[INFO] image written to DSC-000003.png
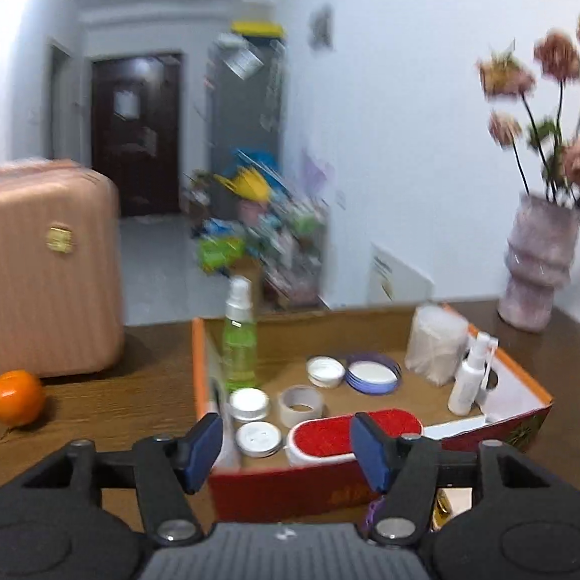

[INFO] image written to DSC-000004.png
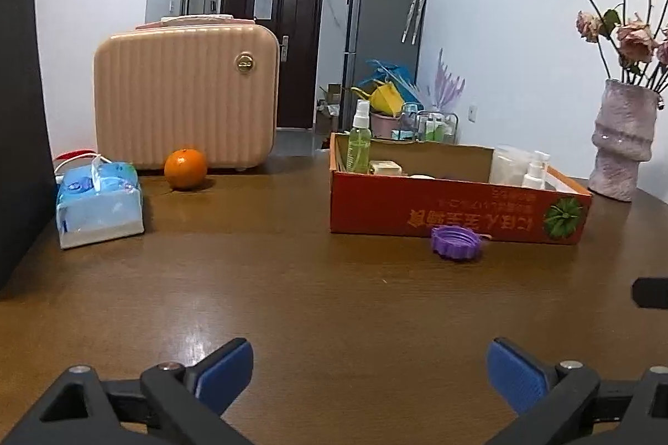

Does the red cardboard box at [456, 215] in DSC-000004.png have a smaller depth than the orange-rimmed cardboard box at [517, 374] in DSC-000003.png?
no
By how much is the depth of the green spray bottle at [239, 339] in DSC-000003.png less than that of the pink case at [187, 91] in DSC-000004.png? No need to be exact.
7 inches
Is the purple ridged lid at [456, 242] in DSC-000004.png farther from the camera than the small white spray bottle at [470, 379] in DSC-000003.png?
yes
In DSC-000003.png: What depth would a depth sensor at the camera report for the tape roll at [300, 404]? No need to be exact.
15 inches
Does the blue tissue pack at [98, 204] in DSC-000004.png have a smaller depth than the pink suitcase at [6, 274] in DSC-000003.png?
no
